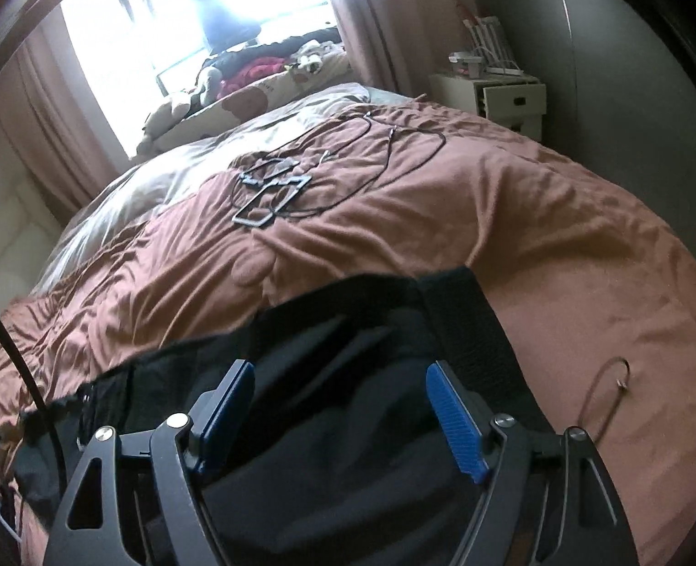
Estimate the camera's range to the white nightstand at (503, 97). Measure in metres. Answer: 0.848 metres.
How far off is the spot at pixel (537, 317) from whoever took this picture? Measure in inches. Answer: 7.9 inches.
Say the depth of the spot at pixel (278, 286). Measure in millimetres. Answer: 264 millimetres.
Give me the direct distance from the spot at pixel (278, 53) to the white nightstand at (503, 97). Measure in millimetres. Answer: 1088 millimetres.
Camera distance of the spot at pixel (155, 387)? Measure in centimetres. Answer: 21.3 centimetres.
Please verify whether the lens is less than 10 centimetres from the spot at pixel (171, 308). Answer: No.
